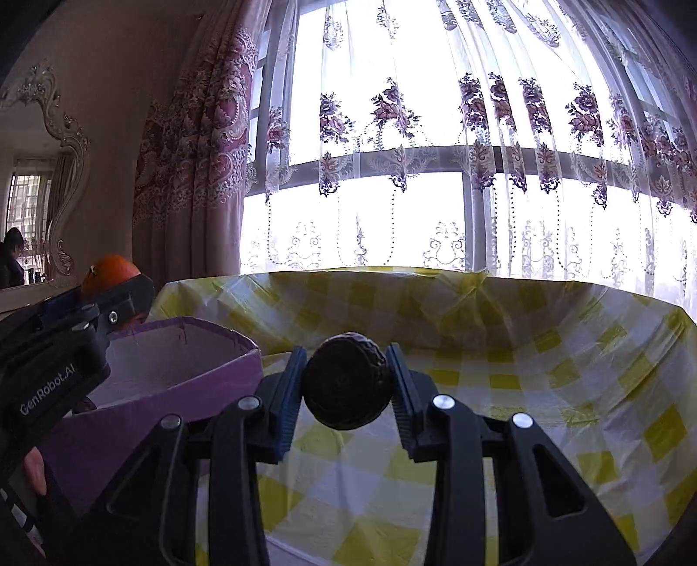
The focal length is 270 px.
**Question:** The spot at <198, 267> closer than the spot at <156, 309>? (Y/N)
**Answer:** N

**Question:** What distance is the spot at <446, 170> from the camera at? Round it. Answer in a sentence.
**Answer:** It's 26 inches away.

**Question:** I'd like the distance from the camera to the spot at <512, 188>. Round it. Tell me briefly.
**Answer:** Somewhere near 21 inches.

**Question:** Please give distance of the spot at <156, 309> from the spot at <512, 188>. Round it. Tell me briefly.
**Answer:** Just about 32 inches.

